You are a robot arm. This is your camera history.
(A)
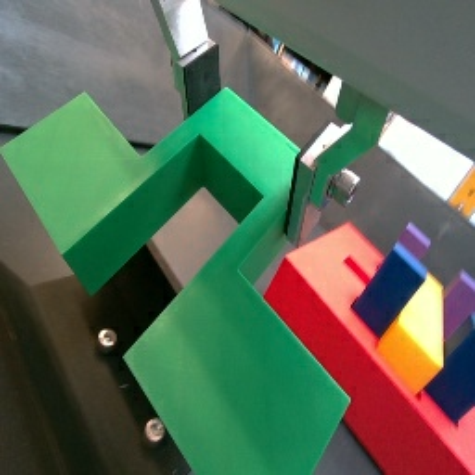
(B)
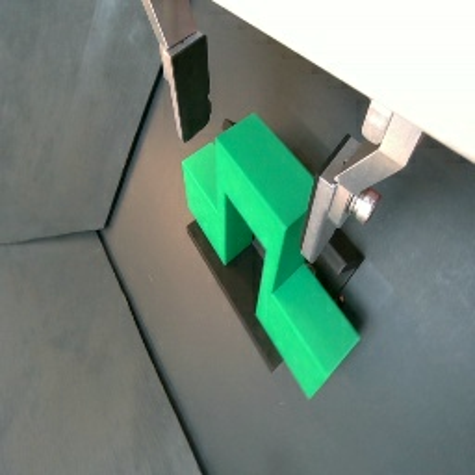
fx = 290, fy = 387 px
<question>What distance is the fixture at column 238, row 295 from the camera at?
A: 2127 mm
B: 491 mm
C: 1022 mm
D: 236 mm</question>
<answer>D: 236 mm</answer>
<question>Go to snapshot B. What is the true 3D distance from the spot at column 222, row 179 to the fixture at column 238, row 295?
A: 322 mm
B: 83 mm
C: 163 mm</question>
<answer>B: 83 mm</answer>
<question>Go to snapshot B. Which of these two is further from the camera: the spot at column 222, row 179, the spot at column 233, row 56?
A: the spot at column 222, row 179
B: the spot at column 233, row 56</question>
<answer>B: the spot at column 233, row 56</answer>
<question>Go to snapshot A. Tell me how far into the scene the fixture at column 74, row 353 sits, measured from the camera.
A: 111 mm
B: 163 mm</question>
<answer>B: 163 mm</answer>
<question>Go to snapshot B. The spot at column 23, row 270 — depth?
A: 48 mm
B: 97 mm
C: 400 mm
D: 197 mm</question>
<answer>C: 400 mm</answer>
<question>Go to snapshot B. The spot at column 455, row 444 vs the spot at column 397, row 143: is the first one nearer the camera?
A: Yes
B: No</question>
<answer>B: No</answer>
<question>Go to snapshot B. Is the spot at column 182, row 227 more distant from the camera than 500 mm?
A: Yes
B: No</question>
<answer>B: No</answer>
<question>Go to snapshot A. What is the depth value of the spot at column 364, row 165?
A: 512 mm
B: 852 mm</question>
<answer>A: 512 mm</answer>
